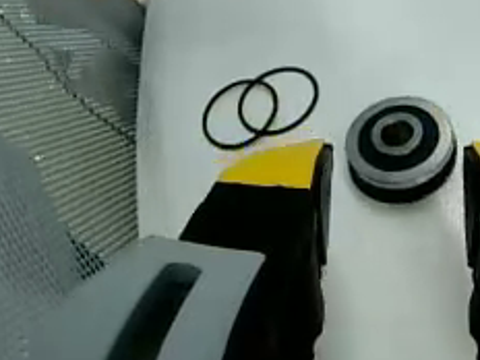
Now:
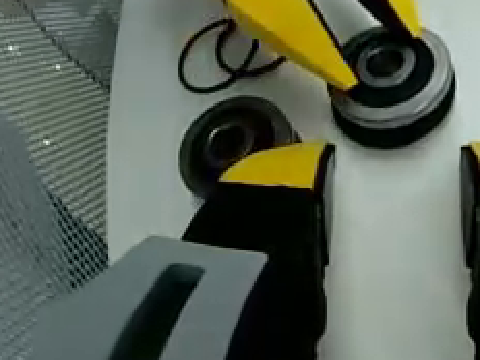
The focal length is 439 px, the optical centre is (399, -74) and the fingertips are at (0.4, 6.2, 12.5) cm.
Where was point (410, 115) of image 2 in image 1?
[417, 179]
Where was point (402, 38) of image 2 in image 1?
[411, 110]
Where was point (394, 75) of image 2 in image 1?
[403, 145]
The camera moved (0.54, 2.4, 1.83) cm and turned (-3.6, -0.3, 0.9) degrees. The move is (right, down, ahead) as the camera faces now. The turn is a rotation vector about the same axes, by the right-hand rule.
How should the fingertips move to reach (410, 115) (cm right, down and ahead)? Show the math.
Same point in image 1: (417, 179)
Lens distortion: too large to triangulate
Estimated depth ≈ 12.2 cm
Right of the camera ≈ 0.3 cm
Down from the camera ≈ 5.6 cm
Offset = (right, down, depth) - fingertips = (0.3, 5.6, 12.2) - (0.4, 6.2, 12.5) = (-0.1, -0.6, -0.3) cm
Is that point where the fingertips would close? yes
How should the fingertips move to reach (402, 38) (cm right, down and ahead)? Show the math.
Same point in image 1: (411, 110)
Lens distortion: too large to triangulate
Estimated depth ≈ 14.2 cm
Right of the camera = (x - centre x) * depth / focal length = (402 - 399) * 14.2 / 439 = 0.1 cm
Down from the camera = (y - centre y) * depth / focal length = (38 - (-74)) * 14.2 / 439 = 3.6 cm
Offset = (right, down, depth) - fingertips = (0.1, 3.6, 14.2) - (0.4, 6.2, 12.5) = (-0.3, -2.6, 1.7) cm
Is that point where the fingertips would close? no
